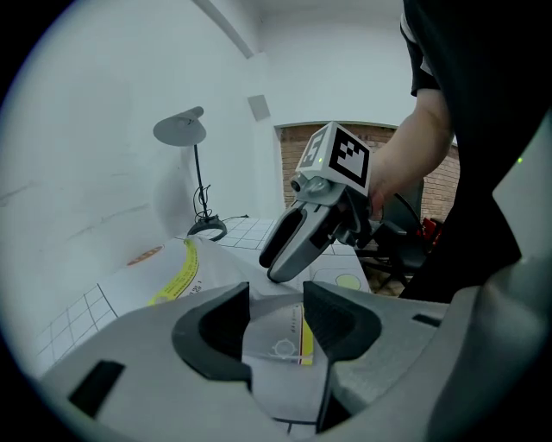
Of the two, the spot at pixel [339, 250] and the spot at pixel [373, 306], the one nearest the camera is the spot at pixel [373, 306].
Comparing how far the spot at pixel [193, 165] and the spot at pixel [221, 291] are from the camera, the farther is the spot at pixel [193, 165].
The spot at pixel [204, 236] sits 421 millimetres from the camera.
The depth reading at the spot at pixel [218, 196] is 692 millimetres.
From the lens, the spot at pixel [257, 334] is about 130 millimetres away.
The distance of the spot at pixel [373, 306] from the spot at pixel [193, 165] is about 692 millimetres.
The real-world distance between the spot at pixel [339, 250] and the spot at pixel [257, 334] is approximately 273 millimetres.
